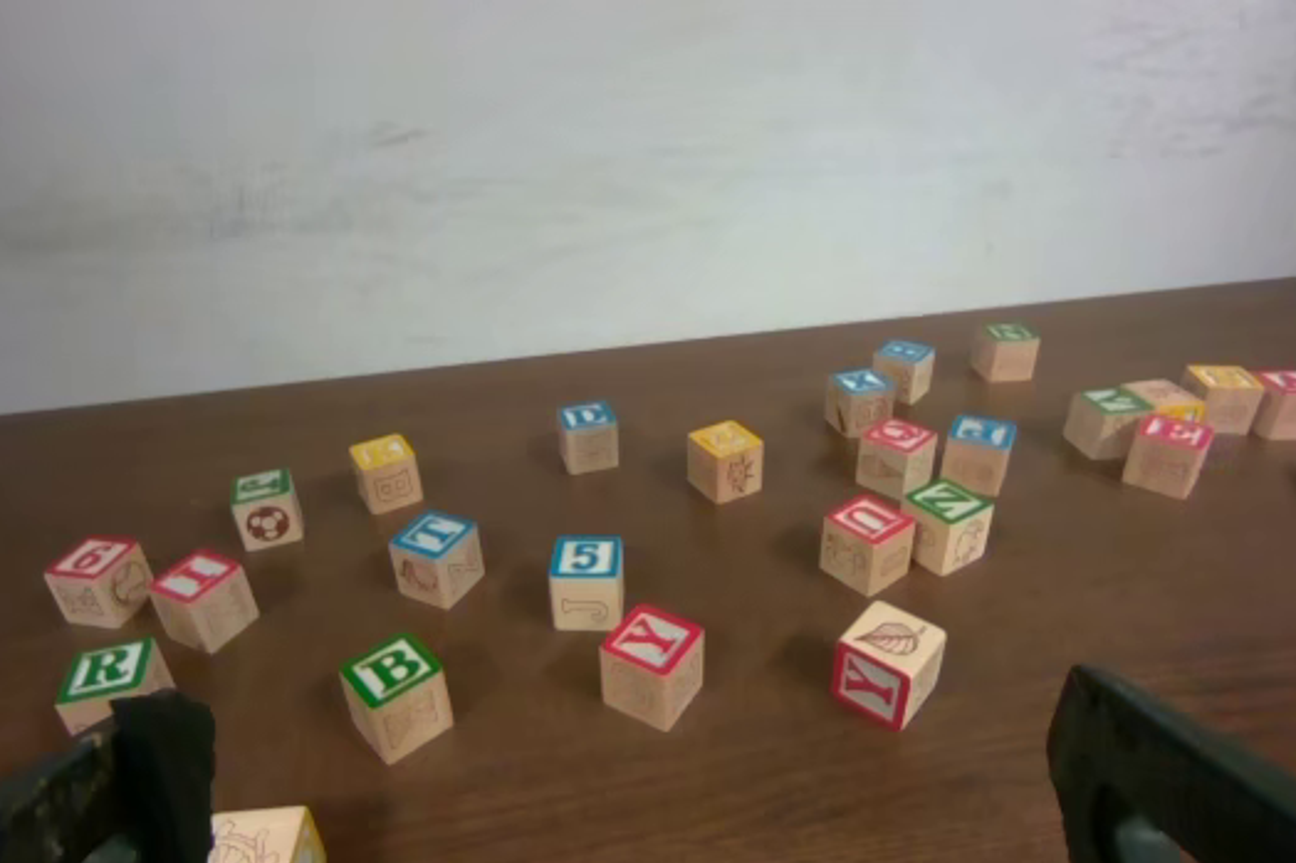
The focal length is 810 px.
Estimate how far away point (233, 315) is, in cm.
58.0
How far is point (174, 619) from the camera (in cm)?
35.1
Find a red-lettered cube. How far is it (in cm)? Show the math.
Position in the image: (1168, 448)
Opposite edges: (1157, 490), (1178, 421)
Size in pixels = √((1178 - 1157)² + (490 - 421)²) = 72 px
Physical size ≈ 3.7 cm
Depth = focal length × physical size / size in pixels = 810 × 3.7 / 72 = 41.6 cm
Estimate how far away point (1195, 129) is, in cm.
61.2
